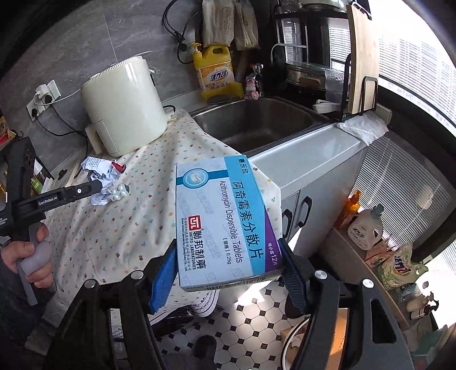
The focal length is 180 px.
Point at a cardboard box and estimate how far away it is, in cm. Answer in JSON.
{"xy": [227, 243], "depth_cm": 10.4}
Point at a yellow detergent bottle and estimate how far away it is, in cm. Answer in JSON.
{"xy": [214, 68], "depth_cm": 51.9}
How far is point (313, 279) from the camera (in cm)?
7.0
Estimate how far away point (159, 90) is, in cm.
55.1
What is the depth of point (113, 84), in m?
0.29
